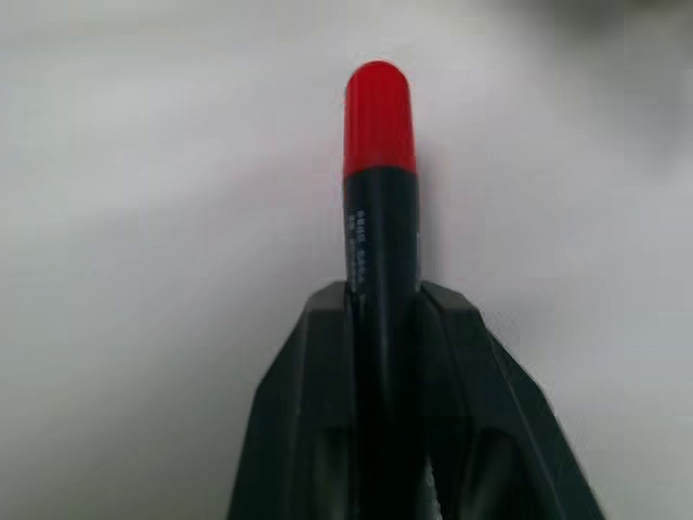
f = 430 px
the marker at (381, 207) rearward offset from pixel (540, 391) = 0.024 meters
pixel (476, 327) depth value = 0.070 meters
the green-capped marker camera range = No green-capped marker visible
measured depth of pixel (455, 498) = 0.064 meters
